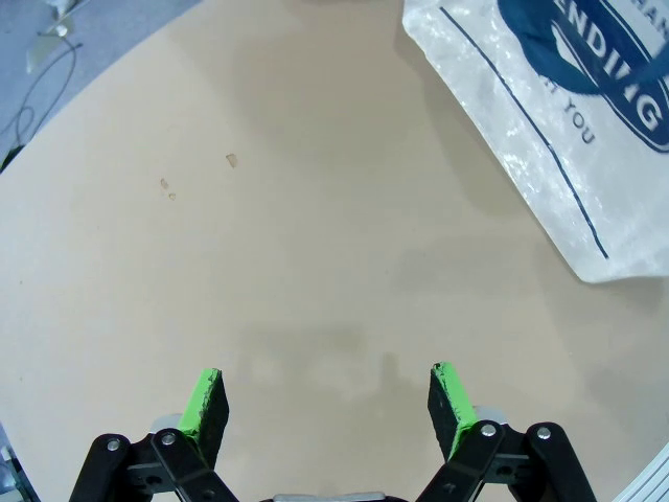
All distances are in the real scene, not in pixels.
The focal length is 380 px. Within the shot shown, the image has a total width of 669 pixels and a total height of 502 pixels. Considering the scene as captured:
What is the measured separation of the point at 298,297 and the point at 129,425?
0.183 metres

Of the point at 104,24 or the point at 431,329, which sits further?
the point at 104,24

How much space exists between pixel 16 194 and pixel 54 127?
0.088 m

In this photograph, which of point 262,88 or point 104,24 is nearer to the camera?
point 262,88

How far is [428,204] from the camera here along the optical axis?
26.5 centimetres

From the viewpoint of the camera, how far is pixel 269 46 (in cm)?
31.1

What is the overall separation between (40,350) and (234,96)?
306mm

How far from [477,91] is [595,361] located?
0.227 metres

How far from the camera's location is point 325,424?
25.1 centimetres

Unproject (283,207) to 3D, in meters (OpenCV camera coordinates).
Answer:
(-0.032, -0.039, 0.283)

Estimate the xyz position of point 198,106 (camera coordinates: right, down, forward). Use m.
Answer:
(-0.115, -0.137, 0.309)

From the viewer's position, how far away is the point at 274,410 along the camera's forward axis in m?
0.256

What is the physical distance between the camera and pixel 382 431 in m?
0.245

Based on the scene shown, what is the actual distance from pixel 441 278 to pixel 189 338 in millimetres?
192

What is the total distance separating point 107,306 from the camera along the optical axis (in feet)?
0.942

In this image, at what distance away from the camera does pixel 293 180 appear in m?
0.285

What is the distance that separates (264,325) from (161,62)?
0.284 meters

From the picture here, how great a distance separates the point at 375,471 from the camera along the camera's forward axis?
0.786 feet

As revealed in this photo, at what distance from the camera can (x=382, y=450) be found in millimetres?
242

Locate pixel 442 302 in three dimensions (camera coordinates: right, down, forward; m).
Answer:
(0.081, 0.030, 0.252)
